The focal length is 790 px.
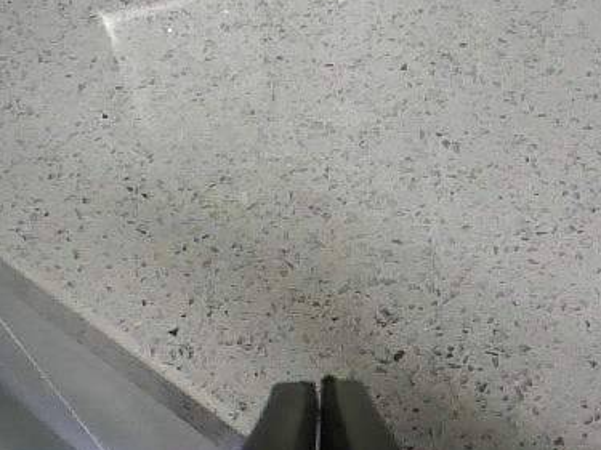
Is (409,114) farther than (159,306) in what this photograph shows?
Yes

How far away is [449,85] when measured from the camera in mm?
285

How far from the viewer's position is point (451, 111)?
27.8cm

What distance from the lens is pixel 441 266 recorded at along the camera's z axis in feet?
0.794

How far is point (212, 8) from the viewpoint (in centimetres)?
31.2

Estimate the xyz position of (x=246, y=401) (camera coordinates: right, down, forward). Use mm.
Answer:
(-15, 50, 222)

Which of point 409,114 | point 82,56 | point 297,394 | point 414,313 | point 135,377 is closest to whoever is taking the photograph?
point 297,394

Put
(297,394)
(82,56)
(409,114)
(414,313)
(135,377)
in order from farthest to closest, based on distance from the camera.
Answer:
(82,56) → (409,114) → (135,377) → (414,313) → (297,394)

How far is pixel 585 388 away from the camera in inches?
8.55

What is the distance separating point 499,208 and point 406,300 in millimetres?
46

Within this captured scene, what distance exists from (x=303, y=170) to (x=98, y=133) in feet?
0.244

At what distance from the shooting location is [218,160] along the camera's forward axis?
0.888ft

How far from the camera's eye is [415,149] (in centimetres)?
26.9

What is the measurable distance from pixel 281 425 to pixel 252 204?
0.167 metres

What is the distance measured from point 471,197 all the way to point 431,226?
1.7cm

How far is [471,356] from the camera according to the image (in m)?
0.225

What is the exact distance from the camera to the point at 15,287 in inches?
10.56

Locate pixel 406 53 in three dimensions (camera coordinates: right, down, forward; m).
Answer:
(0.039, -0.064, 0.295)

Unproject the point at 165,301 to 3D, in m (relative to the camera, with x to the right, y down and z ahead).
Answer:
(-0.041, 0.024, 0.242)

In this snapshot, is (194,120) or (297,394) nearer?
(297,394)

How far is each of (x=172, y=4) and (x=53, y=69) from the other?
2.10 inches

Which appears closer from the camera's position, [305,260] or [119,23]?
[305,260]

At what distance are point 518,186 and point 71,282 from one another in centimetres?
14.6
